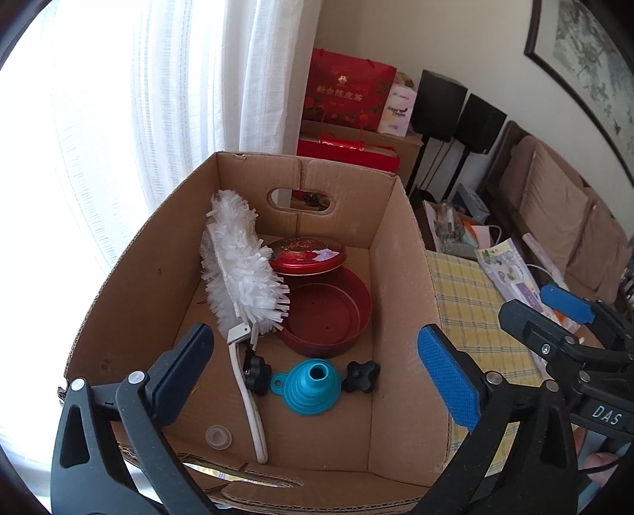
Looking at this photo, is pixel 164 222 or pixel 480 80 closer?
pixel 164 222

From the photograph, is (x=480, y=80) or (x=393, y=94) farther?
(x=480, y=80)

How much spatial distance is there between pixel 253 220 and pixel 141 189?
6.24 inches

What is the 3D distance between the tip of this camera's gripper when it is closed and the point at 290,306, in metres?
0.180

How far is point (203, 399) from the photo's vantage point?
0.686 feet

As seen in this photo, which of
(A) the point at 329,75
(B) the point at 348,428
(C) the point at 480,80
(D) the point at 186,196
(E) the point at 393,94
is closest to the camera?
(B) the point at 348,428

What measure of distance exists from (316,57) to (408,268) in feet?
1.893

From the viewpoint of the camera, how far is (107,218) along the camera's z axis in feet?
0.652

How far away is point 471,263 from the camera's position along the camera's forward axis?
1.406ft

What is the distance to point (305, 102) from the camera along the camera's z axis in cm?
55.5

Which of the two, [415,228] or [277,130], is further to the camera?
[277,130]

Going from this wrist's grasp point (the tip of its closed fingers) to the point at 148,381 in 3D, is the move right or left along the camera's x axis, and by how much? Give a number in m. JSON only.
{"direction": "left", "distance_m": 0.055}

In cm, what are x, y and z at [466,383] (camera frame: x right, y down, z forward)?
(5.0, 4.2, 6.1)

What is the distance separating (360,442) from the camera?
200 mm

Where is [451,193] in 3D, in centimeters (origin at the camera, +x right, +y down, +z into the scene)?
(70.9, -31.9, 109.6)

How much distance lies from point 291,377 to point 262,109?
1.007 ft

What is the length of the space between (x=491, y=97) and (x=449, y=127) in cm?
44.7

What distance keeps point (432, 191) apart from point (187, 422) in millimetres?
1245

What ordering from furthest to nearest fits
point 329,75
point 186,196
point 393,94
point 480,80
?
point 480,80
point 393,94
point 329,75
point 186,196

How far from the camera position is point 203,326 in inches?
3.69

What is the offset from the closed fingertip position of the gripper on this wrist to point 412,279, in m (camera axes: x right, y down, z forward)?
(0.091, -0.012, 0.082)

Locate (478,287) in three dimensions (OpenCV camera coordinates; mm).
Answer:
(309, 61, 384)

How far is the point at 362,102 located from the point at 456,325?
1.866 ft

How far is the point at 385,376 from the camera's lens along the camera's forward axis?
8.69 inches

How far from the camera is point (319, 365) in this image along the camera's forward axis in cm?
19.8

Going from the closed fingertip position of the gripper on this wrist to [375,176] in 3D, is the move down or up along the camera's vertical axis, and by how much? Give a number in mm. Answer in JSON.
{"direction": "up", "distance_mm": 138}

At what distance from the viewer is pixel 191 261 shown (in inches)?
11.15
